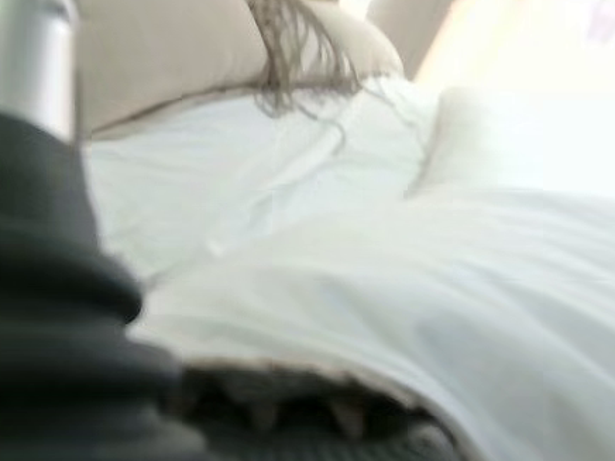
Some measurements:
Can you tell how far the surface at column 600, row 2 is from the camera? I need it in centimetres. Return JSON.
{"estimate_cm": 281}
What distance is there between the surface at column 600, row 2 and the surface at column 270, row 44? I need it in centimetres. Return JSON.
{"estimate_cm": 263}
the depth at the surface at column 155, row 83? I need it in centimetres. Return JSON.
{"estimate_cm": 65}
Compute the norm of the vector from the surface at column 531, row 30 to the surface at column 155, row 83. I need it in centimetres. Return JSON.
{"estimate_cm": 292}
